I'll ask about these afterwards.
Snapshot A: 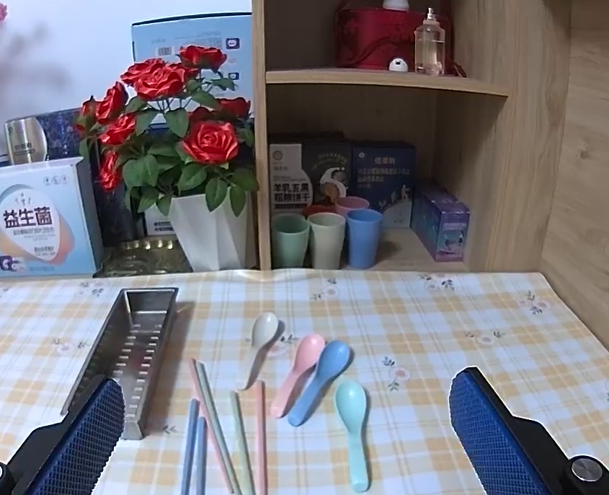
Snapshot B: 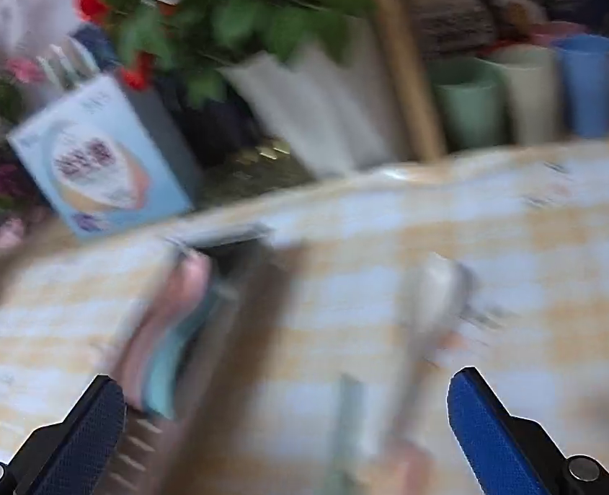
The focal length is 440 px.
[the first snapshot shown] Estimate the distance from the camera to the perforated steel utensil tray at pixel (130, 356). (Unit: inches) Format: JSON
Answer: {"estimate_in": 22.7}
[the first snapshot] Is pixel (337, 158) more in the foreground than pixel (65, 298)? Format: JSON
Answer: {"estimate": false}
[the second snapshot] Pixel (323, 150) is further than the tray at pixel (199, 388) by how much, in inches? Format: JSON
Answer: {"estimate_in": 7.1}
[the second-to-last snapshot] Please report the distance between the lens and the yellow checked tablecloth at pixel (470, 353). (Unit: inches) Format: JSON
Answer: {"estimate_in": 23.4}
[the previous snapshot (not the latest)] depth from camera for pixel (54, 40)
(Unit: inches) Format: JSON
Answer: {"estimate_in": 35.4}
